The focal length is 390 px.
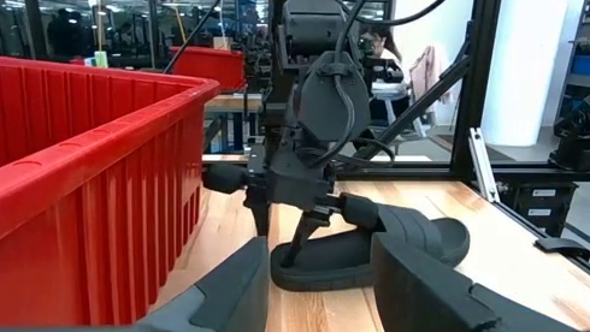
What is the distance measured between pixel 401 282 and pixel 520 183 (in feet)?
2.782

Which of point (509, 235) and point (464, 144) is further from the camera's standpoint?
point (464, 144)

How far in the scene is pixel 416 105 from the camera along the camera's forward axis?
0.767m

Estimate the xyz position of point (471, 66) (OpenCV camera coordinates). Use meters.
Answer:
(0.326, -0.183, 0.734)

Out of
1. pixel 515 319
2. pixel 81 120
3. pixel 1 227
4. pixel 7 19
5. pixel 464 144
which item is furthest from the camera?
pixel 7 19

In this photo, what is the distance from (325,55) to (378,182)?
0.489 meters

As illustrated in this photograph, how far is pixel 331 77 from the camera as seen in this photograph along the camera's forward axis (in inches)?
13.67

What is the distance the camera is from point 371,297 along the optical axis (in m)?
0.419

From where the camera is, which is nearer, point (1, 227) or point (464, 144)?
point (1, 227)

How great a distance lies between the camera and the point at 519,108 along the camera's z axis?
4.145 meters

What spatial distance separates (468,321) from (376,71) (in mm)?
2103

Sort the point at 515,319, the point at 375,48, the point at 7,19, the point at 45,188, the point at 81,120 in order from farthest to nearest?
the point at 7,19
the point at 375,48
the point at 81,120
the point at 45,188
the point at 515,319

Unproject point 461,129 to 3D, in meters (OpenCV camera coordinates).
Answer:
(0.326, -0.071, 0.771)

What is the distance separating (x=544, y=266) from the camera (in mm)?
488

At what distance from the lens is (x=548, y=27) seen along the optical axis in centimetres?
398.9

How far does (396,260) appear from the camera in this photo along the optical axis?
0.280ft

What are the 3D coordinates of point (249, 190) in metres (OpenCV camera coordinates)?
(-0.050, 0.027, 0.428)

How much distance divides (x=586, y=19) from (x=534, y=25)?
3.150 ft

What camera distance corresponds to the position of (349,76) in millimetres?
356

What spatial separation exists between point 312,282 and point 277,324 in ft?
0.215

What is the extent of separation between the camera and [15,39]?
4071 mm

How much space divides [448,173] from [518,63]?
3.970 m

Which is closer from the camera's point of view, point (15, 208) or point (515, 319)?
point (515, 319)
